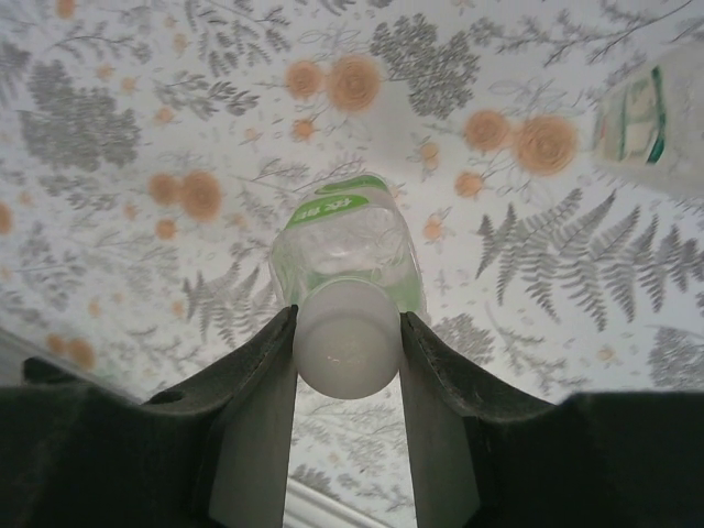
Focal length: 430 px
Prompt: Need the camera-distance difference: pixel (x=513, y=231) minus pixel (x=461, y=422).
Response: 25.9 centimeters

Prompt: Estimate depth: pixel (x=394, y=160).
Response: 33.3 centimeters

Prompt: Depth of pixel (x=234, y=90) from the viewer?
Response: 36.2 centimeters

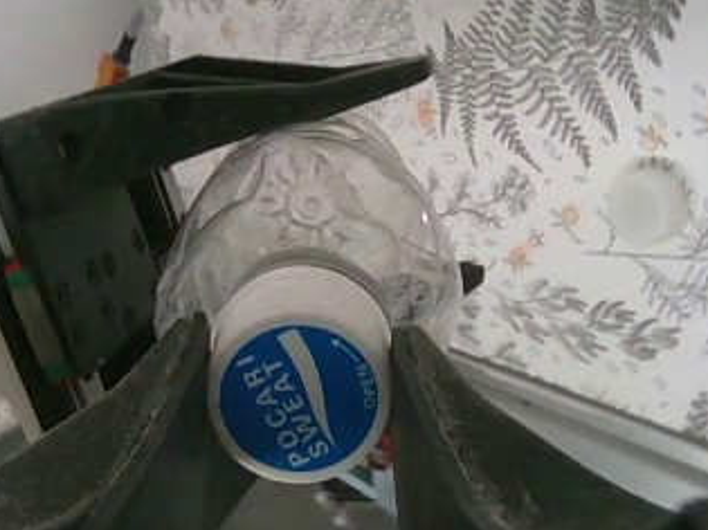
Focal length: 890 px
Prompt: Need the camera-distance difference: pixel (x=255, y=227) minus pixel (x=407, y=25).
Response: -27.3 centimeters

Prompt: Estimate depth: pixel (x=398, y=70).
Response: 24.3 centimeters

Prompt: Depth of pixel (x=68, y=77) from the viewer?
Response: 78.2 centimeters

